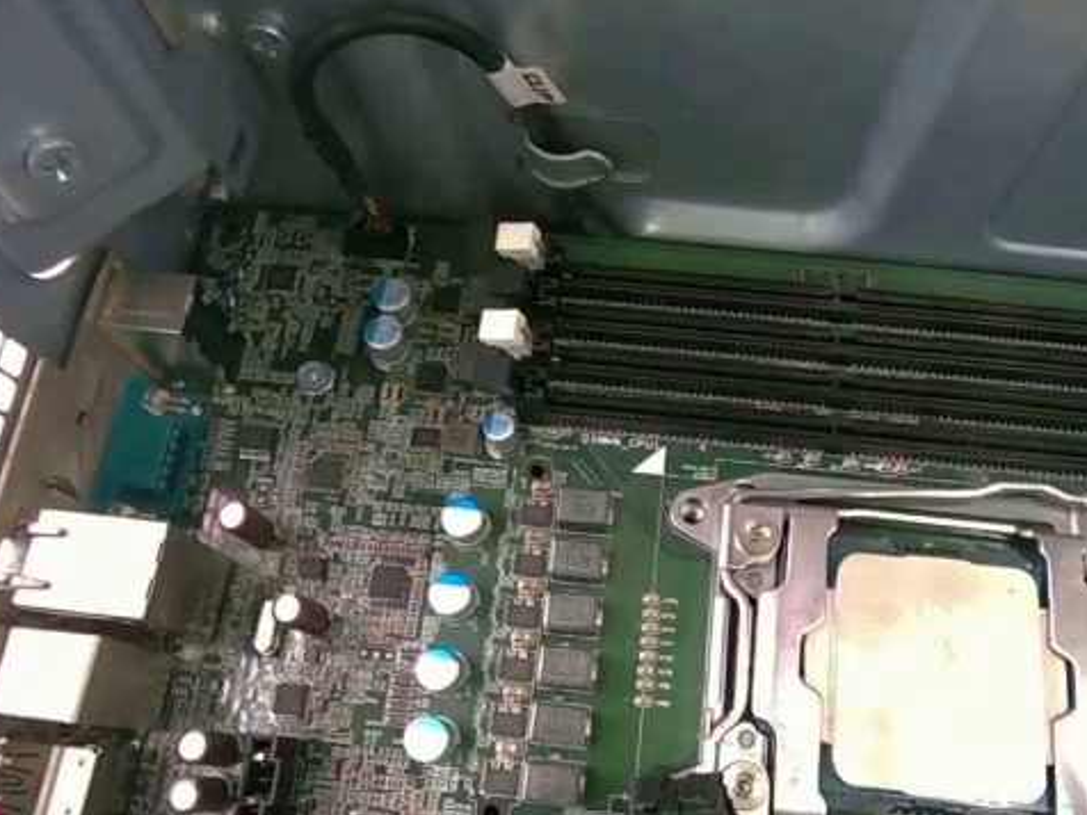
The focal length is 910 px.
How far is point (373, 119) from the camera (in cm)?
17.4
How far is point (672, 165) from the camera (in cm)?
18.6
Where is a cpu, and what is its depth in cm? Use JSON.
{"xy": [937, 670], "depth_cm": 16.6}
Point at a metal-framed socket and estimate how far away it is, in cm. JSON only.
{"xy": [754, 590], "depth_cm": 17.5}
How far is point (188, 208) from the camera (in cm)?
19.5
